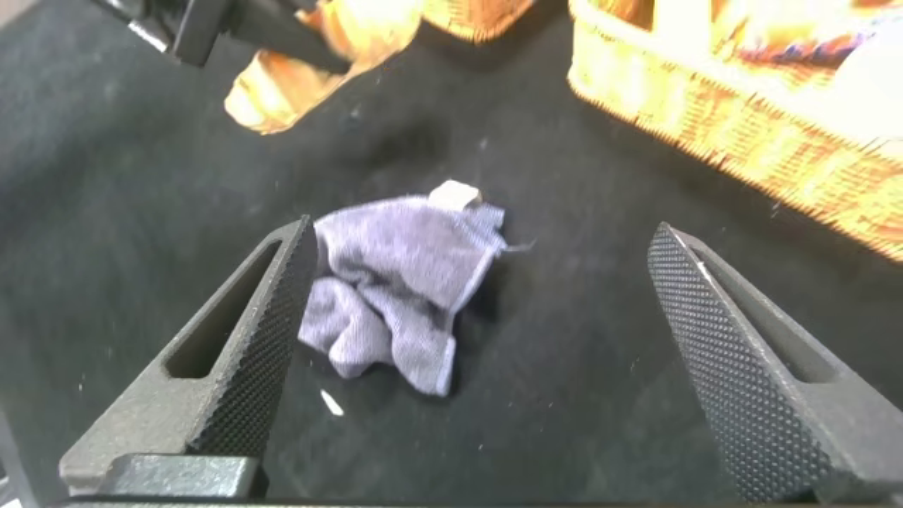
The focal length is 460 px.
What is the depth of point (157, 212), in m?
0.389
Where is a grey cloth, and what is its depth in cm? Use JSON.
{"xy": [409, 251], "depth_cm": 25.5}
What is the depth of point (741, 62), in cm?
31.2
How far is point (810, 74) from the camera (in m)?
0.298
